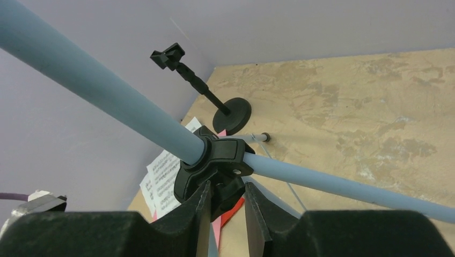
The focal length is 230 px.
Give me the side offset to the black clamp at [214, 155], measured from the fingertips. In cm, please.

Left by 0.8 cm.

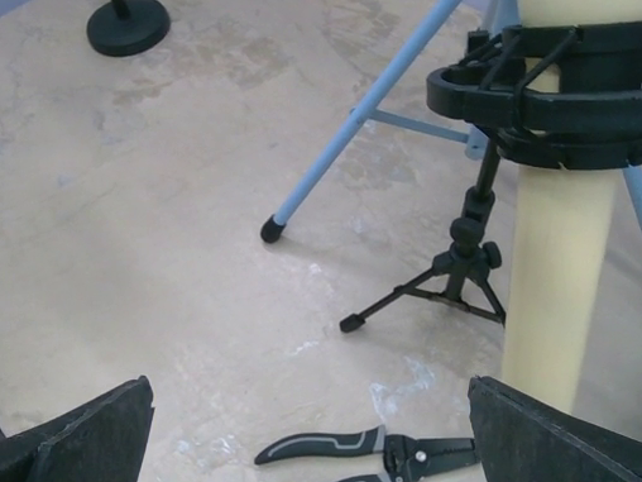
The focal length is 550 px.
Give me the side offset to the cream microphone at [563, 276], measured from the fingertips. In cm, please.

Right by 9.3 cm.

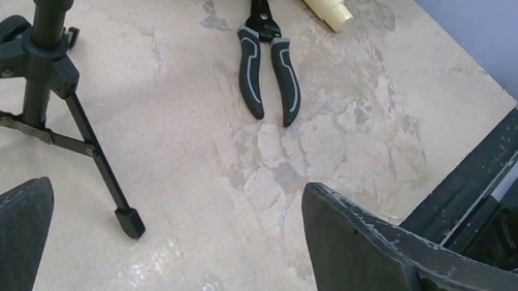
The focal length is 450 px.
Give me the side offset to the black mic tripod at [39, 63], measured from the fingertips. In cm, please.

Left by 7.3 cm.

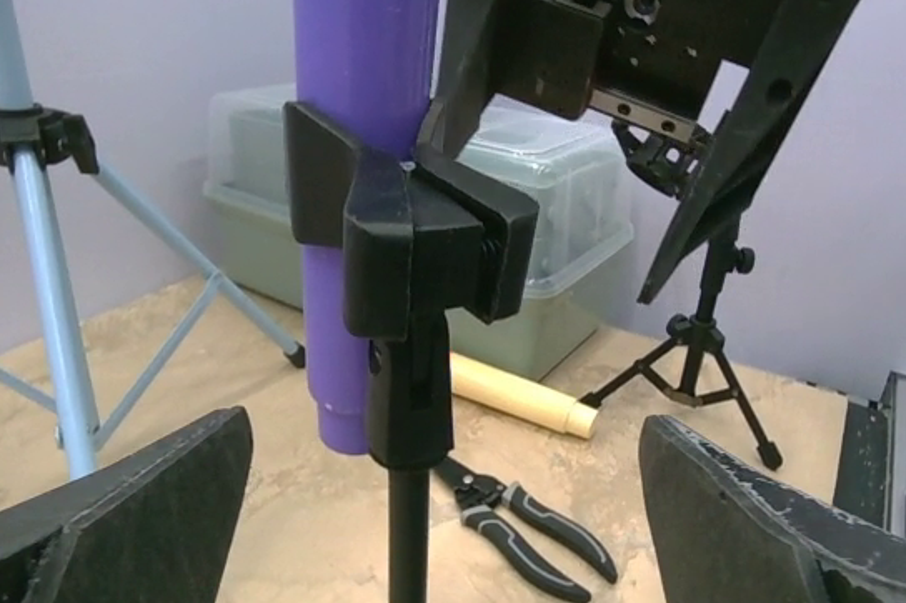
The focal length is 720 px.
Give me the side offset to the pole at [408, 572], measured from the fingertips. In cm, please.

Left by 1.3 cm.

